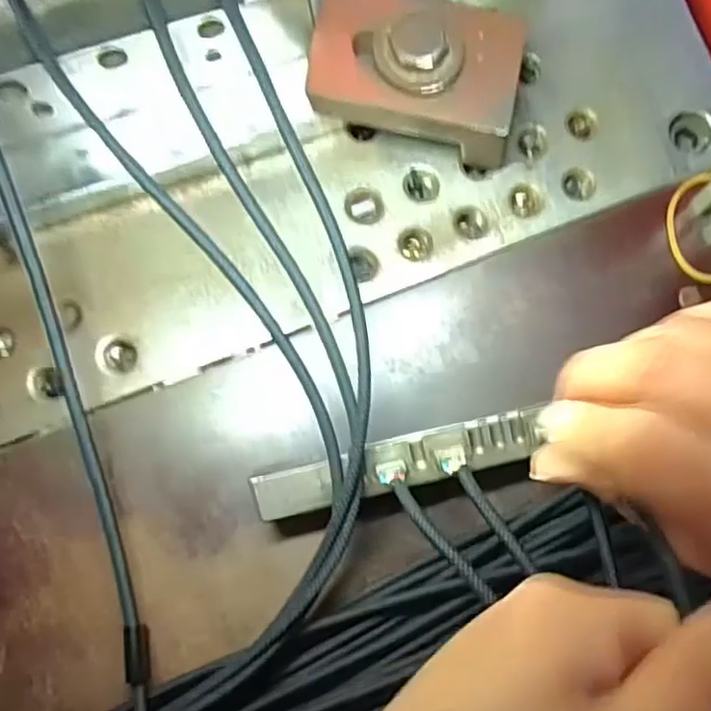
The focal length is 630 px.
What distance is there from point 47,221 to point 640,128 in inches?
9.28

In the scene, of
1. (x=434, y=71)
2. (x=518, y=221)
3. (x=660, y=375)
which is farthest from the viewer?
(x=518, y=221)

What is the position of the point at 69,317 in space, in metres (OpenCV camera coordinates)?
(-0.102, -0.011, 0.265)

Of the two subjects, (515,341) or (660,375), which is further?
(515,341)

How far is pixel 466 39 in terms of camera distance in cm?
24.5

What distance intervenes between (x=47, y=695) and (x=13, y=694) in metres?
0.012

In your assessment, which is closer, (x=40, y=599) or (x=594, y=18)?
(x=40, y=599)

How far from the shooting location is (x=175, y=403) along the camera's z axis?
0.259 meters

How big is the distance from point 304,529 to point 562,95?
20.7 centimetres

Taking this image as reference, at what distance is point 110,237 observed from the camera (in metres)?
0.274

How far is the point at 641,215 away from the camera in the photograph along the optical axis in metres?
0.259

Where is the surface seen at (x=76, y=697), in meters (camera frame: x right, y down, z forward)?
(-0.098, 0.124, 0.235)

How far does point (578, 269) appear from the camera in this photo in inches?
10.11

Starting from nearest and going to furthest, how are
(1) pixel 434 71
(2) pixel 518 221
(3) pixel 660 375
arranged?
(3) pixel 660 375
(1) pixel 434 71
(2) pixel 518 221

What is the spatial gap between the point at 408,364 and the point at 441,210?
65 mm

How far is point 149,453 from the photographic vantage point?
0.832 ft

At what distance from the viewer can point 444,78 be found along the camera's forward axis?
24.0cm

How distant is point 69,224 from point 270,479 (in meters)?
0.124

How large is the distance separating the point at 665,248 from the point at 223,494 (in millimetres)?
204

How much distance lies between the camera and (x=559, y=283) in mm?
255

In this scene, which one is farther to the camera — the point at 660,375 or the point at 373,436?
the point at 373,436

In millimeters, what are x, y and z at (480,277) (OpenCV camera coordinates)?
(52, -30, 258)

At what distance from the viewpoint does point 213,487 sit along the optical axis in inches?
9.80
